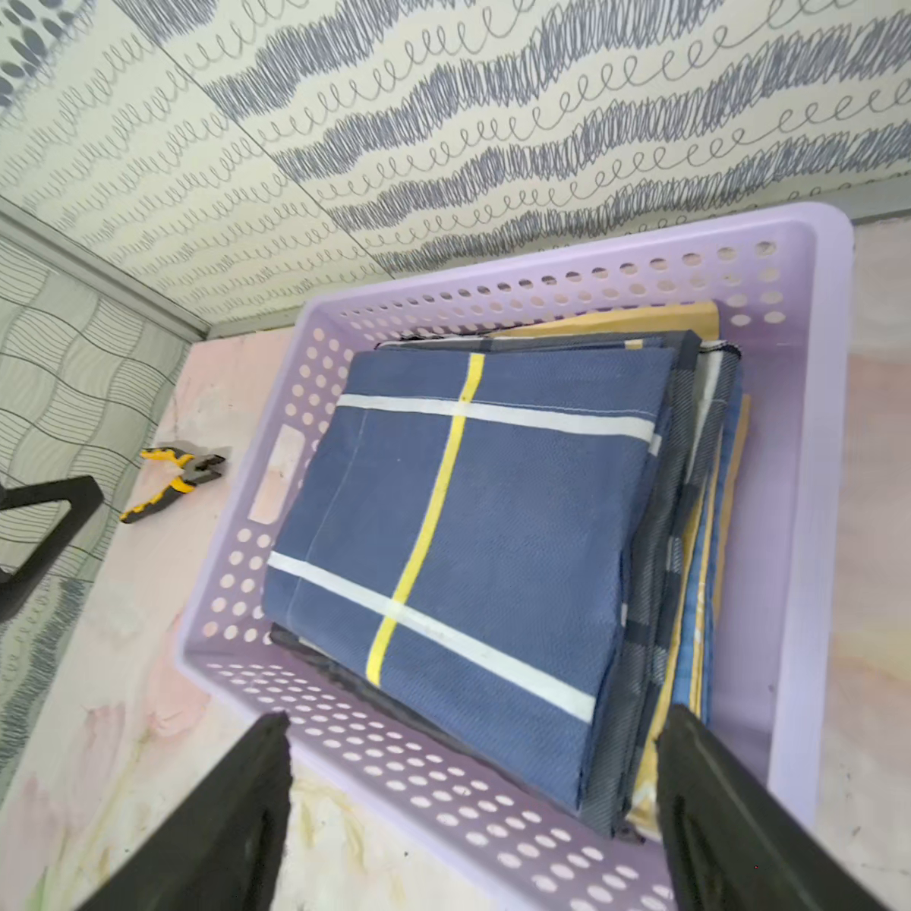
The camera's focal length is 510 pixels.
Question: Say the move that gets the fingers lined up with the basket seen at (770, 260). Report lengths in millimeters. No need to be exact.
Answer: right: 130 / up: 57

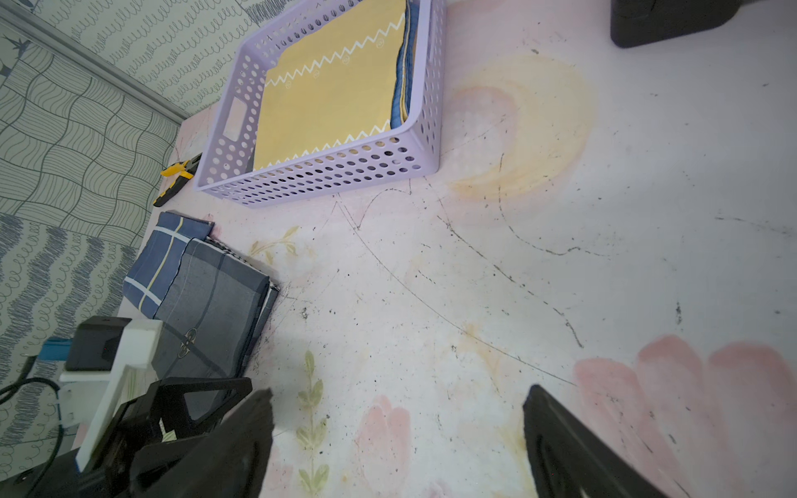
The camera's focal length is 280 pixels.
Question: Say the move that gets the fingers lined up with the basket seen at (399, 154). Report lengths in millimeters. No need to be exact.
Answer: right: 3 / up: 41

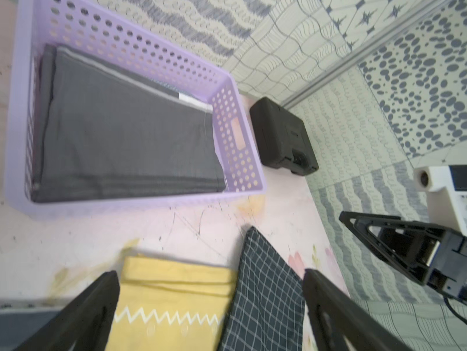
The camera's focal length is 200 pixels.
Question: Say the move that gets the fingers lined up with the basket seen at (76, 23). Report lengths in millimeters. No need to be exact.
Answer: left: 180 / up: 134

